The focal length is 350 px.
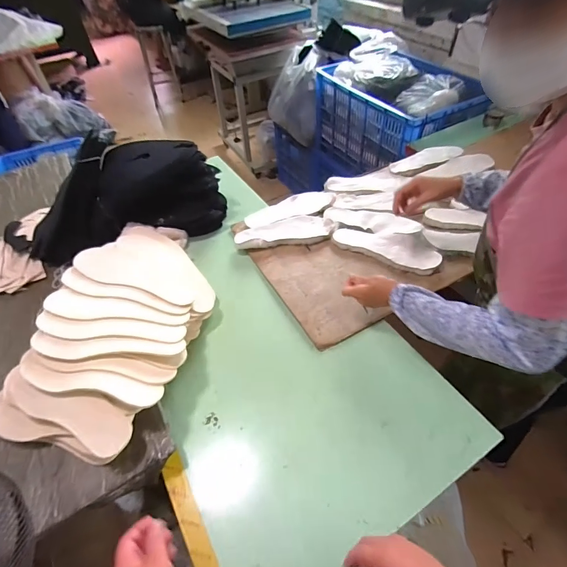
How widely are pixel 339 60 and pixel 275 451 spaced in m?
1.656

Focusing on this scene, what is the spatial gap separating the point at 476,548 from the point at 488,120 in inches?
56.77

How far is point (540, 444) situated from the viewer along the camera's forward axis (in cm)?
115.5

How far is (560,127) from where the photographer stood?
42.0 cm

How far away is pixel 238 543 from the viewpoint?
0.522 m

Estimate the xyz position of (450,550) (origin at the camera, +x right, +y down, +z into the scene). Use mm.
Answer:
(402, 643, 831)

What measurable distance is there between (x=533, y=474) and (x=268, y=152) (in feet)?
6.955

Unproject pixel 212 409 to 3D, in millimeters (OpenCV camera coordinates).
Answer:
(-136, 240, 659)

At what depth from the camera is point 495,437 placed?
58.5cm

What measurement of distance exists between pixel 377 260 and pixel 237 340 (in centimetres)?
39.7

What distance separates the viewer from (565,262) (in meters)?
0.389

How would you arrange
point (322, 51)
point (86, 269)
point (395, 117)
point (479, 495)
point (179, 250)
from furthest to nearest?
point (322, 51), point (395, 117), point (479, 495), point (179, 250), point (86, 269)

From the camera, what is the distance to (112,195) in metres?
0.849

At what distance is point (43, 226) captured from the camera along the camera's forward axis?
890 mm

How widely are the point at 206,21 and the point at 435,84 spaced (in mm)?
1276

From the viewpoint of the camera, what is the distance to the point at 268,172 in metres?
2.400

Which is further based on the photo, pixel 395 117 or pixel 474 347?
pixel 395 117

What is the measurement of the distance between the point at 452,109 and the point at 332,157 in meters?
0.597

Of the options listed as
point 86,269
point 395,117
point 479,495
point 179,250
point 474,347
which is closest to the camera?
point 474,347

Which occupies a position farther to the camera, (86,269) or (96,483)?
(86,269)

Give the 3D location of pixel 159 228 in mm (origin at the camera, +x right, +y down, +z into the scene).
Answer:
(-326, -145, 907)

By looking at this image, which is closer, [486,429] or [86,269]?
[486,429]

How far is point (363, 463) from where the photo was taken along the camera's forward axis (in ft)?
1.918
